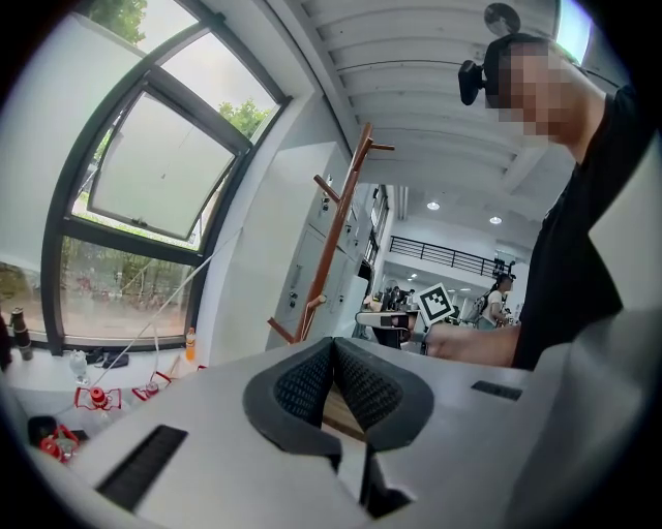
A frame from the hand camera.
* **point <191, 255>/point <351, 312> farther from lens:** Point <351, 312>
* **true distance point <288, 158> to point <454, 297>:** 808.2 centimetres
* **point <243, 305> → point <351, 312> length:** 120.4 centimetres
